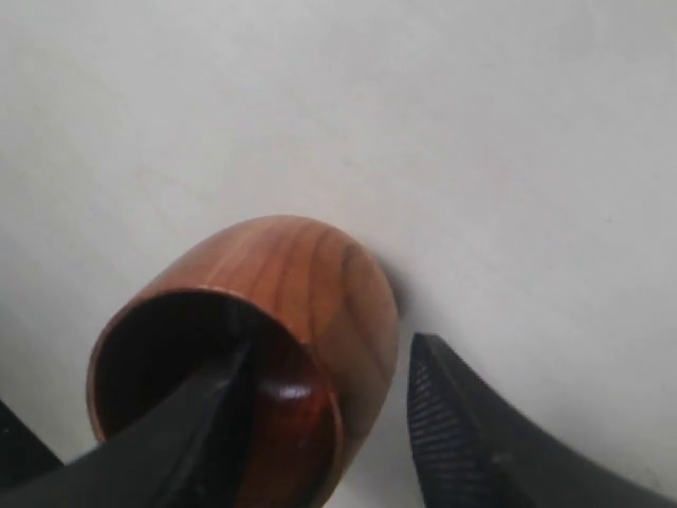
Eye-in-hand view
Sideways distance, fingertips to the wooden cup located at (288, 283)? Answer in a sentence.
=> Measured sideways from the fingers, the position of the wooden cup located at (288, 283) is 0.011 meters to the left.
